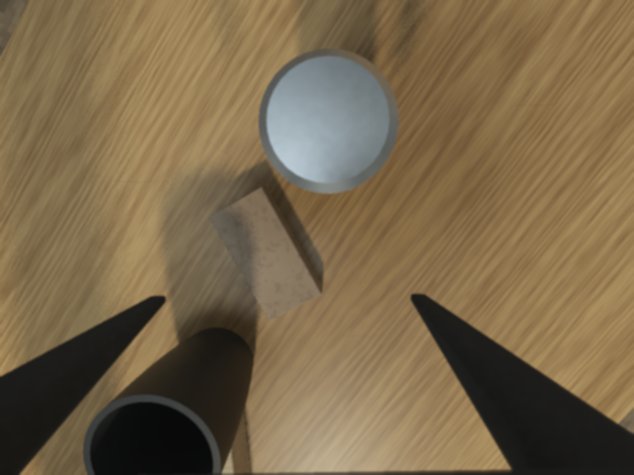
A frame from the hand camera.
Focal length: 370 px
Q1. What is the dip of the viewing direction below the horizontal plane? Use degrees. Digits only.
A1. 81

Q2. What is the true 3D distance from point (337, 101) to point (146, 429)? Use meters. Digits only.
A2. 0.234

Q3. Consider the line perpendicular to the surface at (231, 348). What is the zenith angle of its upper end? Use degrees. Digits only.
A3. 84

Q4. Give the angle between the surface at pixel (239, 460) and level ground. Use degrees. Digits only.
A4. 90

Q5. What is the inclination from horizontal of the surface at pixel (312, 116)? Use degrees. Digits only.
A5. 0

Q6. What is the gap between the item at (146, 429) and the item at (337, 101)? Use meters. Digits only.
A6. 0.124

